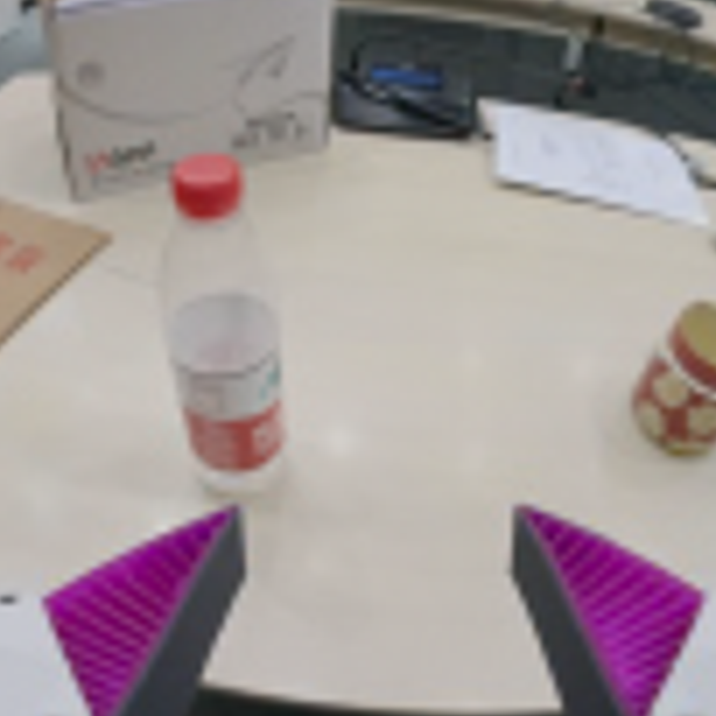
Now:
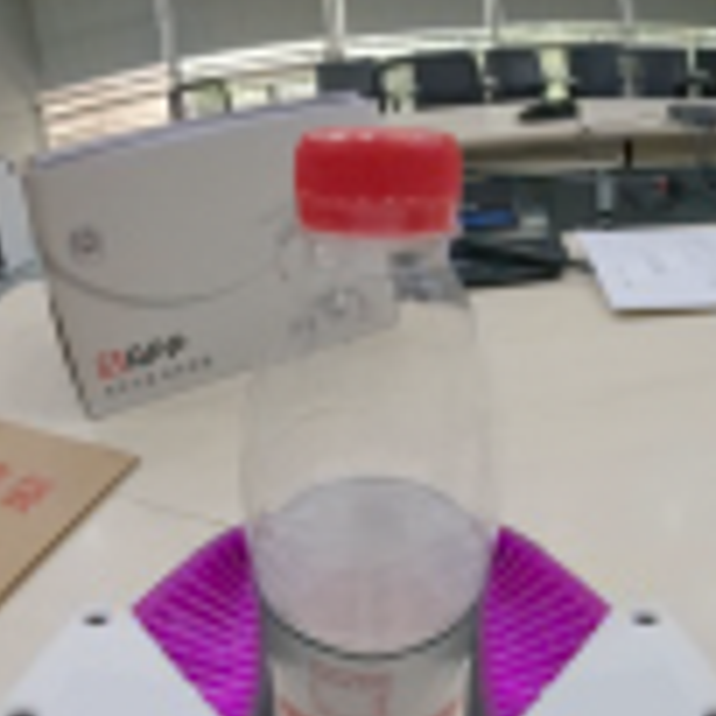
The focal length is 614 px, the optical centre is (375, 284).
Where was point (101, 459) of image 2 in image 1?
[83, 235]
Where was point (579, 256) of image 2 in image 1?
[487, 124]
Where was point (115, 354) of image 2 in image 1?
[102, 155]
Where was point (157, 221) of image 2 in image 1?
[148, 59]
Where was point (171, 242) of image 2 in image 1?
[156, 75]
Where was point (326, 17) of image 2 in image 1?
out of view
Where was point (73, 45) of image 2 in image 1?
out of view
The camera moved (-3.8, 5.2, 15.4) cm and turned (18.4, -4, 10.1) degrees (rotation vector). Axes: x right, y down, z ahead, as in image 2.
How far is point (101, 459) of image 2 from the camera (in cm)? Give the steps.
Same point in image 1: (83, 235)
Lens distortion: too large to triangulate
Depth by eye: about 41.3 cm
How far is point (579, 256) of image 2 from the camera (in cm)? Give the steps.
Same point in image 1: (487, 124)
Lens distortion: too large to triangulate
Depth by eye: about 69.8 cm
